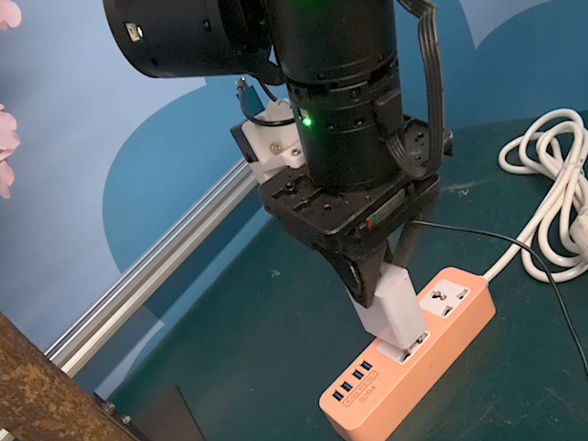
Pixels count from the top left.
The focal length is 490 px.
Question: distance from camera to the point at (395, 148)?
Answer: Seen from the camera, the point at (395, 148) lies at a depth of 0.229 m.

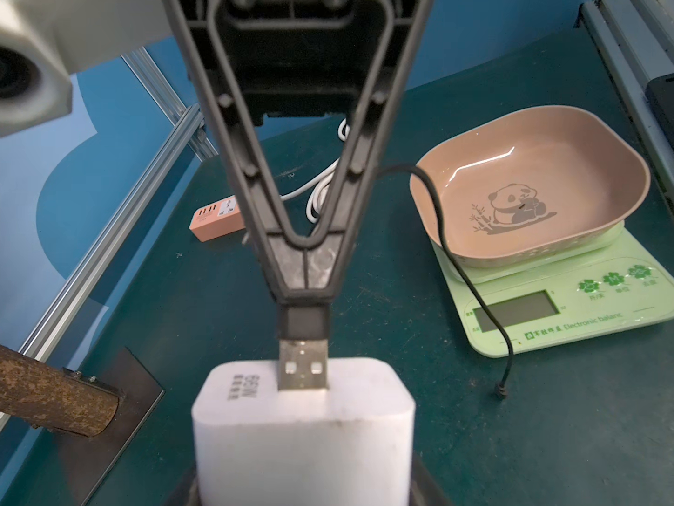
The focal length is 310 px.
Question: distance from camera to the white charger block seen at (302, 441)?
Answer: Seen from the camera, the white charger block seen at (302, 441) lies at a depth of 0.061 m.

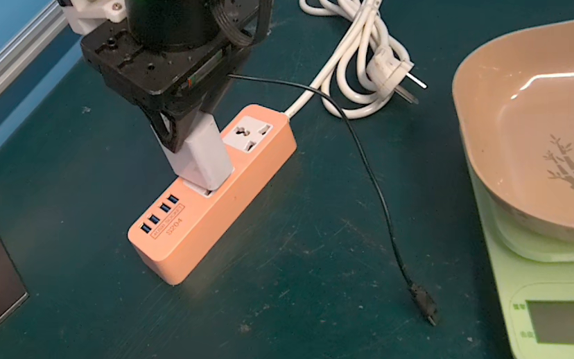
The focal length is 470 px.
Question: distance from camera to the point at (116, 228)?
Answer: Seen from the camera, the point at (116, 228) lies at a depth of 0.388 m.

